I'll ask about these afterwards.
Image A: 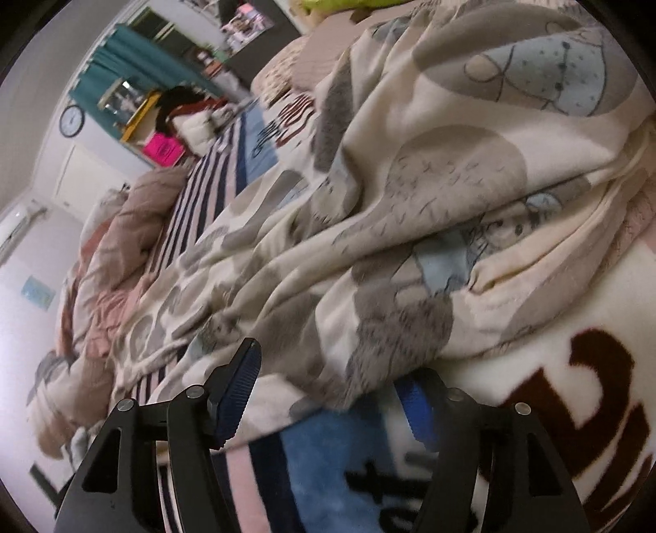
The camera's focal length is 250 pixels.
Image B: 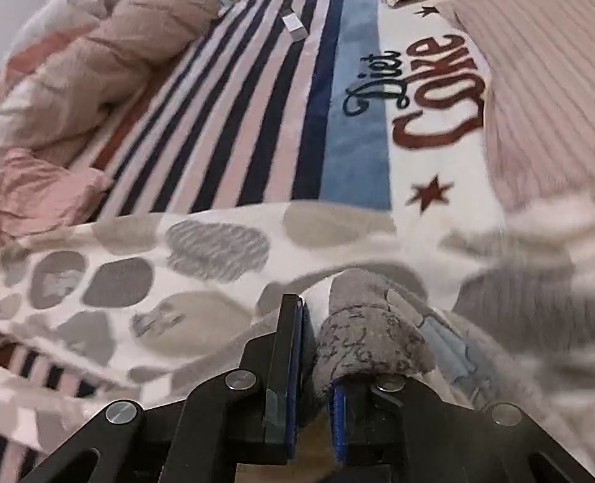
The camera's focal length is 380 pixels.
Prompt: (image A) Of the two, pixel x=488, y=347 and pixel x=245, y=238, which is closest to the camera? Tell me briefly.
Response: Looks like pixel x=488, y=347.

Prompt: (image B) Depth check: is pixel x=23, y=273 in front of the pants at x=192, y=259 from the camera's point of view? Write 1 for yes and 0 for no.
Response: 0

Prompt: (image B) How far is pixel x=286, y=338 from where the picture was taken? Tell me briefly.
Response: Depth: 10.1 cm.

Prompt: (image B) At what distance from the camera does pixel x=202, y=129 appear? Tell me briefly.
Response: Estimated at 54.7 cm.

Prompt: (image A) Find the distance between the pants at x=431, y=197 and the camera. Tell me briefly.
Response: Depth: 8.2 cm.

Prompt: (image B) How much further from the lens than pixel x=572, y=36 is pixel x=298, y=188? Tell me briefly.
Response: Around 14.7 cm deeper.

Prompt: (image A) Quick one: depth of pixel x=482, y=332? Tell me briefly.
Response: 8.1 cm.

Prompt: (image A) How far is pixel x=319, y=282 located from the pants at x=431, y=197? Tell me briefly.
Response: roughly 7.7 cm

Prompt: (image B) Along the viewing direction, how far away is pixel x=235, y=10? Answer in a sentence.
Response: Its depth is about 93.6 cm.

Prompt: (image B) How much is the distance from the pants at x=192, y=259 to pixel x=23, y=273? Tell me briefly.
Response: About 34.6 cm.

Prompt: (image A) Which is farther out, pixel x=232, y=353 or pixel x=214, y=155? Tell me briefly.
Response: Looks like pixel x=214, y=155.

